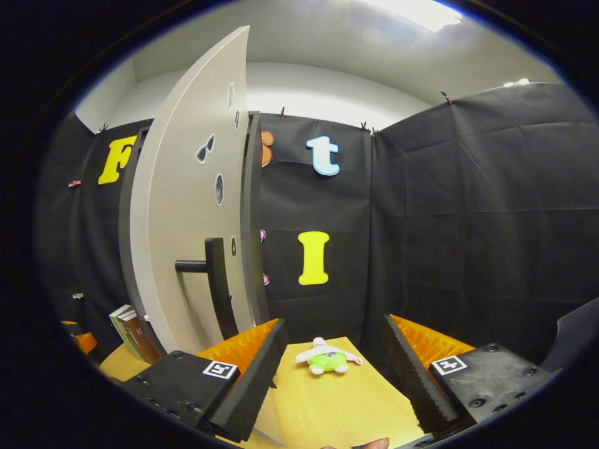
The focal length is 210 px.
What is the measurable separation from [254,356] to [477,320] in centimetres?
82.3

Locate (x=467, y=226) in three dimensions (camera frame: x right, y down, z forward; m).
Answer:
(0.619, 0.002, 0.556)

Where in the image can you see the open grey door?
(193, 218)

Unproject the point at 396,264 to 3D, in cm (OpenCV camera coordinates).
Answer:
(47.6, 22.5, 89.1)

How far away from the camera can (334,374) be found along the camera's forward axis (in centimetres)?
50.2

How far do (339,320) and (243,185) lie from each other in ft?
3.244

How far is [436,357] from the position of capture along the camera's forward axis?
0.061 metres

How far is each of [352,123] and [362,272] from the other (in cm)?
109.4

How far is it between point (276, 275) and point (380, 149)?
988 millimetres

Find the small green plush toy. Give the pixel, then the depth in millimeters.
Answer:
(327, 360), 506 millimeters

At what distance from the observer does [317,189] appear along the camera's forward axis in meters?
1.013

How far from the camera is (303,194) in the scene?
988mm

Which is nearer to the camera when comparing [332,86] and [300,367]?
[300,367]

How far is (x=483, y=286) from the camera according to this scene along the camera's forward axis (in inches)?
17.77

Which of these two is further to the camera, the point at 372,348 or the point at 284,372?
the point at 372,348

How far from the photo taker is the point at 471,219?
21.22 inches

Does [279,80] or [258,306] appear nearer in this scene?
[258,306]

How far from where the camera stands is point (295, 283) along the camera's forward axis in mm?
949

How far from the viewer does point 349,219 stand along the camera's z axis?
1053mm

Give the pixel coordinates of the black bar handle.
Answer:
(214, 280)
